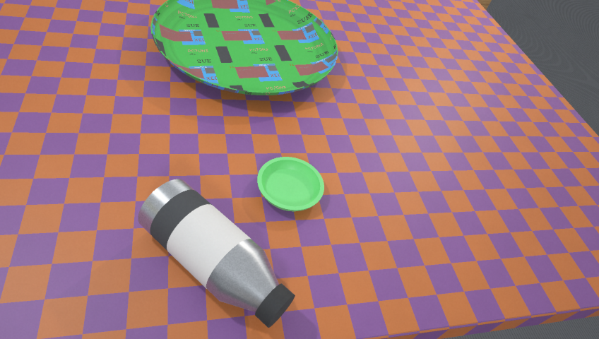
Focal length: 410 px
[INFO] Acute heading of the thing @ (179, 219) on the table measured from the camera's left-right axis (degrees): 39
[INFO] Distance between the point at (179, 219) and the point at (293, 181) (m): 0.137
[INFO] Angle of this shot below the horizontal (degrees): 47
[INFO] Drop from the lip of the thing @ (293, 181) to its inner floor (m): 0.009
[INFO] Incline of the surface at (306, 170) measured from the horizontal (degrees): 60
